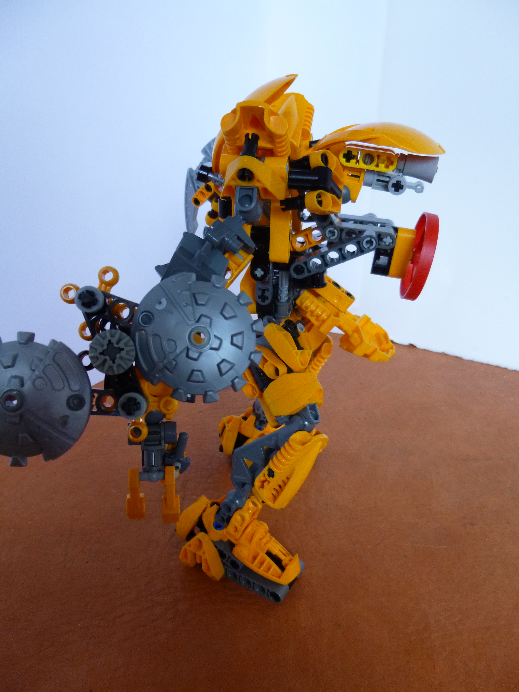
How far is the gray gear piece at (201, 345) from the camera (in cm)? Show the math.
Endpoints: (185, 271), (185, 401)
True size: about 3.7 cm
Size in pixels = 401 - 271 = 130 px
Focal length: about 500 px
Depth = focal length * true size / size in pixels = 500 * 3.7 / 130 = 14.2 cm
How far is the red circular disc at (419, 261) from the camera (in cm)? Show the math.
Endpoints: (432, 213), (409, 299)
True size: about 4.1 cm
Size in pixels = sqrt((432 - 409)^2 + (299 - 213)^2) = 89 px
Depth = focal length * true size / size in pixels = 500 * 4.1 / 89 = 23.0 cm
